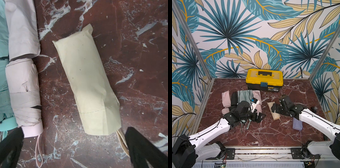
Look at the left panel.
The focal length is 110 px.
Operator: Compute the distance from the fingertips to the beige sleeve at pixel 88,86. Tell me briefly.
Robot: I'd put it at 81 millimeters.
